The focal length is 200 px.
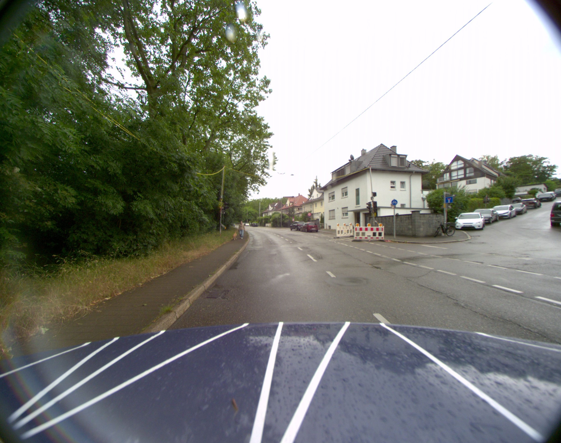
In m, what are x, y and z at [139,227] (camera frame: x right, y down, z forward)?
(-5.06, 0.13, 7.01)

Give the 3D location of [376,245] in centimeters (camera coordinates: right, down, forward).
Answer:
(603, 138, 1251)

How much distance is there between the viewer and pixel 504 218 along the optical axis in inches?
950

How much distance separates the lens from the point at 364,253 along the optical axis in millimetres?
9960

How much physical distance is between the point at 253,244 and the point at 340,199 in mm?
19575

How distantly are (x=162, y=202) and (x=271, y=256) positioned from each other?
17.7ft

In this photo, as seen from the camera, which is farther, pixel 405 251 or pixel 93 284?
pixel 405 251

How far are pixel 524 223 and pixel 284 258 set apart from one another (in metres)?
25.1

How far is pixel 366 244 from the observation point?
13001mm

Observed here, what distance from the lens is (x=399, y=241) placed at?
525 inches

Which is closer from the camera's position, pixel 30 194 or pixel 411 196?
pixel 30 194

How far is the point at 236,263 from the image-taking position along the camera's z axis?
325 inches

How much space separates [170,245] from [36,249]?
394 centimetres

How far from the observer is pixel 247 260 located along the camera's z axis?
869 centimetres

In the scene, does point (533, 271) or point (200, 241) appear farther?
point (200, 241)

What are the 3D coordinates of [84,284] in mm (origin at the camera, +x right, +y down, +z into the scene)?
(-3657, 1132, 3656)

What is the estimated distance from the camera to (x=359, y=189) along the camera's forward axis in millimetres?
26423

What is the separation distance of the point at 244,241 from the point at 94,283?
12.1 meters

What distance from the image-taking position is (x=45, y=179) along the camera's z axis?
4.20 metres

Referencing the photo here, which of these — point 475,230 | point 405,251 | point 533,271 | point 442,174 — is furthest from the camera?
point 442,174

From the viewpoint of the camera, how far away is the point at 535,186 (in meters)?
56.9

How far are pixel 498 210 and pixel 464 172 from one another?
3399 centimetres

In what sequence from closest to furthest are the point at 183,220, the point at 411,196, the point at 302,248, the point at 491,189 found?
the point at 183,220 → the point at 302,248 → the point at 411,196 → the point at 491,189
